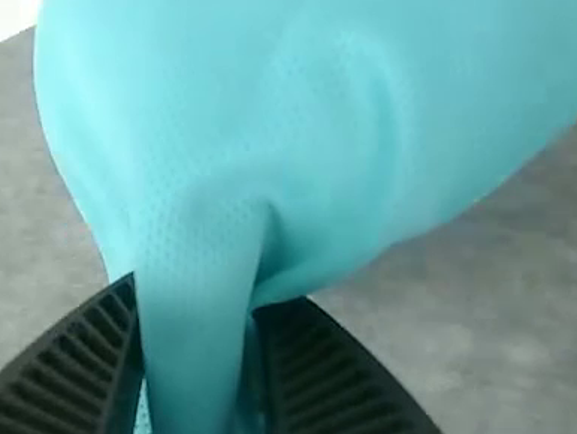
1. Give the depth of the spot at [201, 286] relative to the camera. Report lengths in inches. A rough figure will do.
approx. 4 inches
2. I'd like the distance from the camera to the spot at [313, 362]. Report lengths in inches. A rough figure will do.
approx. 4 inches
3. At what distance from the camera does the spot at [322, 379] appear? Report lengths in inches. A rough figure will do.
approx. 4 inches
4. Range to the spot at [511, 186]? Report lengths in inches. A rough figure will do.
approx. 12 inches
5. what is distance of the spot at [278, 401] to the camera
Report lengths in inches. A rough figure will do.
approx. 4 inches
